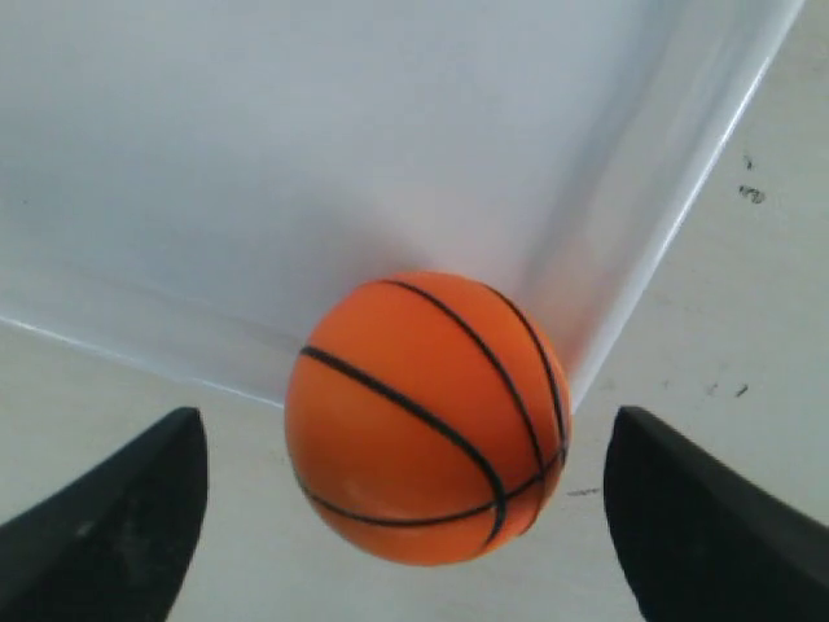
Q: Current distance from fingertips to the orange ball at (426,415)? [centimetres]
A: 1.4 centimetres.
